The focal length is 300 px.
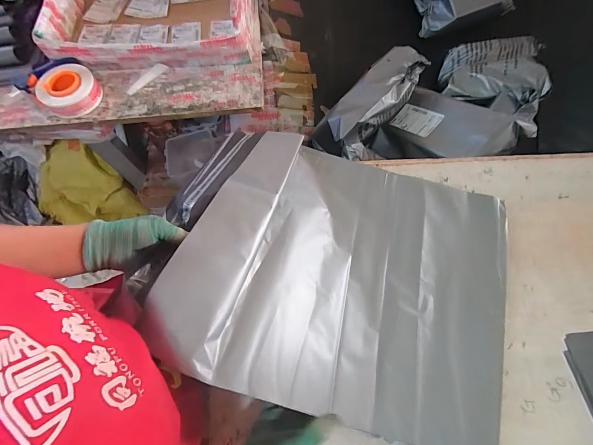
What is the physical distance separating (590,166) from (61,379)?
36.99 inches

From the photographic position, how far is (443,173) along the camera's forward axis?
0.65 metres

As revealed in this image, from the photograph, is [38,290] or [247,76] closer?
[38,290]

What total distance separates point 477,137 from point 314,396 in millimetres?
664

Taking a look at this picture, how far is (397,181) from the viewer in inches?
24.17

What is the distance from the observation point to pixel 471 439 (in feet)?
1.45

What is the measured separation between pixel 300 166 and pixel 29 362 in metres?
0.48

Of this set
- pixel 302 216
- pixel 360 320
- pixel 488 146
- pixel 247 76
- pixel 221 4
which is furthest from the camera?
pixel 221 4

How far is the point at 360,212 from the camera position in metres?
0.58

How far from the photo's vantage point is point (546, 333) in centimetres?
52.8

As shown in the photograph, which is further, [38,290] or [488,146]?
[488,146]

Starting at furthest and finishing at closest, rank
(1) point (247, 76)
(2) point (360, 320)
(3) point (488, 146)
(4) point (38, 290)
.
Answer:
(1) point (247, 76), (3) point (488, 146), (2) point (360, 320), (4) point (38, 290)

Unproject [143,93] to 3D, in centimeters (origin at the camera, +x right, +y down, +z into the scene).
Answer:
(-38.4, -32.4, 74.6)

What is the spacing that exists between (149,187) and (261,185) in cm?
72.4

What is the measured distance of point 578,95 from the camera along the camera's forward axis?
890mm

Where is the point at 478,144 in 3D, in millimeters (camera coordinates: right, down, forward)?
(424, -182, 694)

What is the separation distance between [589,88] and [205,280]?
47.23 inches

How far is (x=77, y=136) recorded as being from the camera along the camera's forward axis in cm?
80.5

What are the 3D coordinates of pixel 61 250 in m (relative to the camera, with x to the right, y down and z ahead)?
(-0.295, 0.035, 0.374)

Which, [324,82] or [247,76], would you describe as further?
[324,82]

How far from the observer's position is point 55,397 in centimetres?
21.1

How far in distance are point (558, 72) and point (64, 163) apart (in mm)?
1605

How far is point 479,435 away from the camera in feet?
1.45
